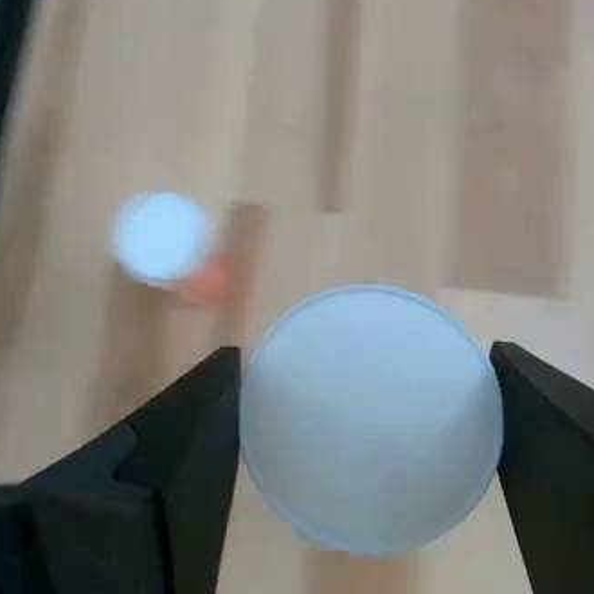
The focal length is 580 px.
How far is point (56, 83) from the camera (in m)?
0.249
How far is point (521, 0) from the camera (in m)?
0.252
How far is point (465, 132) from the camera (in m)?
0.239
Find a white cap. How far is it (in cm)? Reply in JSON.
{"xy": [161, 236], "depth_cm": 16.8}
